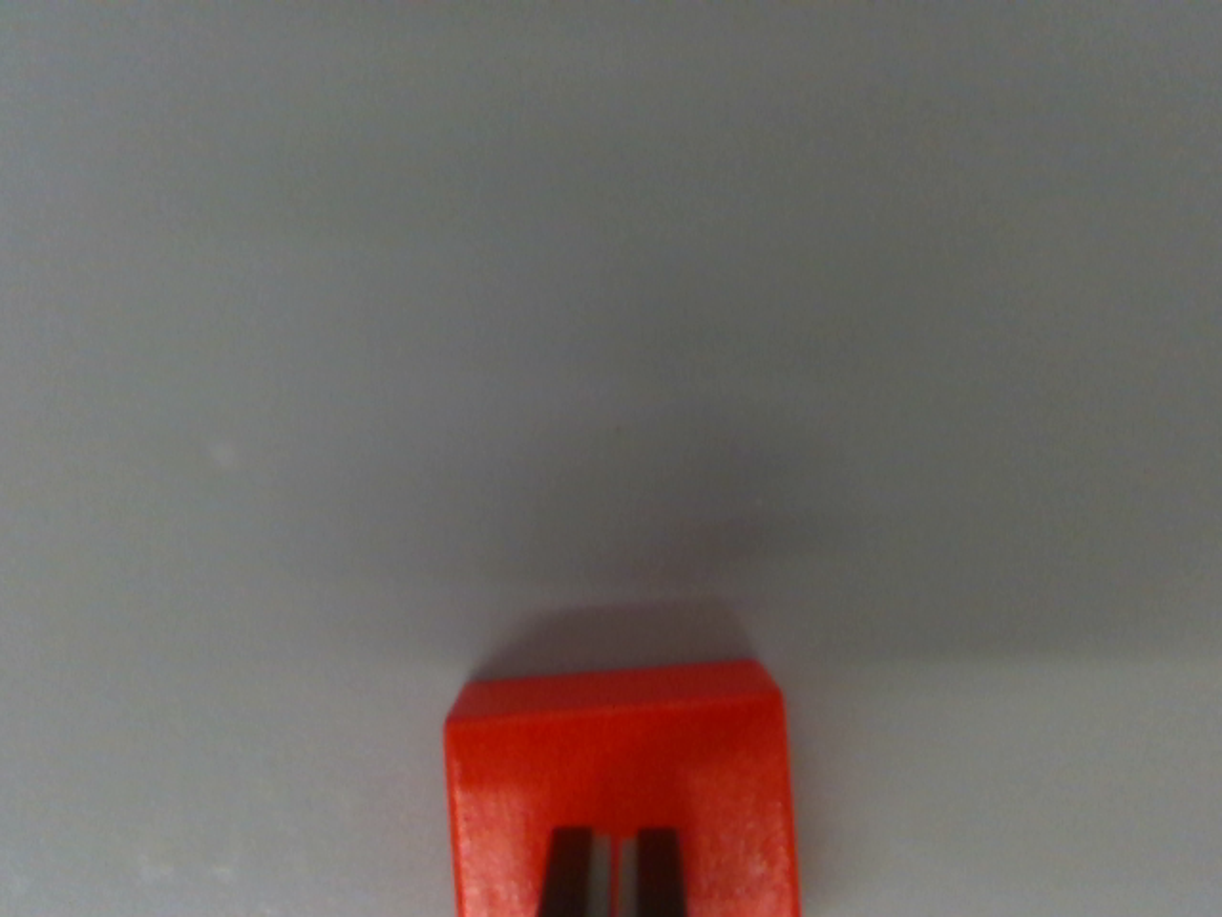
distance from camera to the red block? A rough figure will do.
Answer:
About 15 cm from the camera.
